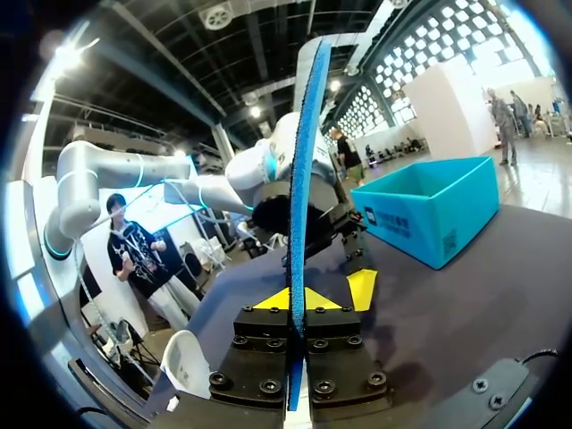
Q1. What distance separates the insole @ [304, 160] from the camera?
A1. 7.2 cm.

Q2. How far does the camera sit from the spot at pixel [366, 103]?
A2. 619.7 cm.

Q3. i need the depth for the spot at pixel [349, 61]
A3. 476.5 cm.

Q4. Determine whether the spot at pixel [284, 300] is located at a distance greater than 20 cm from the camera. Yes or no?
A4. No.

